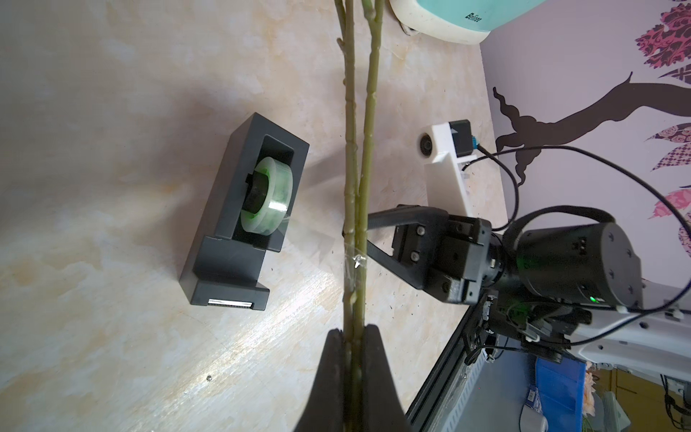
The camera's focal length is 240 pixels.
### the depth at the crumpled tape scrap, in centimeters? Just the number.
8.6

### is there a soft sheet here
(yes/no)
No.

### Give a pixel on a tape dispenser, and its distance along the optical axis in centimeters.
(238,220), 15.4 cm

